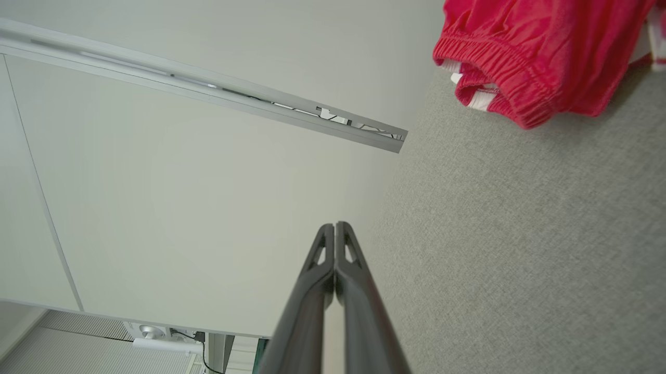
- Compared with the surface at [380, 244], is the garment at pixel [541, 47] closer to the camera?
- Yep
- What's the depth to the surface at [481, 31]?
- I'd say 16.3 cm.
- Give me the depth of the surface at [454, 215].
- 22.4 cm, roughly.
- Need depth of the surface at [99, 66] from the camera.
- 53.3 cm or so.
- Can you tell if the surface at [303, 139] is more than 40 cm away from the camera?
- Yep
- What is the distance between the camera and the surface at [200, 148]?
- I'd say 68.1 cm.
